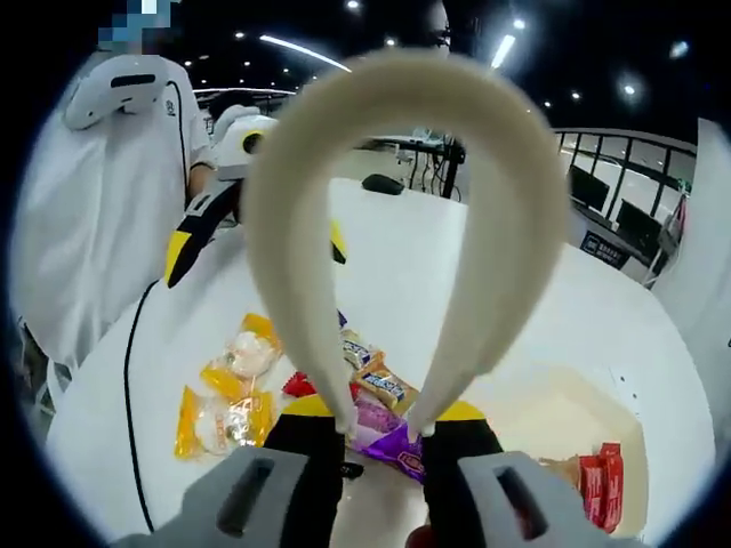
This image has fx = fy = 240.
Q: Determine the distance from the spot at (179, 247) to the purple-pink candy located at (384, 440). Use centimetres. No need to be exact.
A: Roughly 20 centimetres.
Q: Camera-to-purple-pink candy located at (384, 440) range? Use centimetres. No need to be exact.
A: Roughly 11 centimetres.
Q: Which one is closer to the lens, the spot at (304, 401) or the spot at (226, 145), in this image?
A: The spot at (304, 401).
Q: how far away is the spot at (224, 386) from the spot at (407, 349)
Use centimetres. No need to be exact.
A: Roughly 14 centimetres.
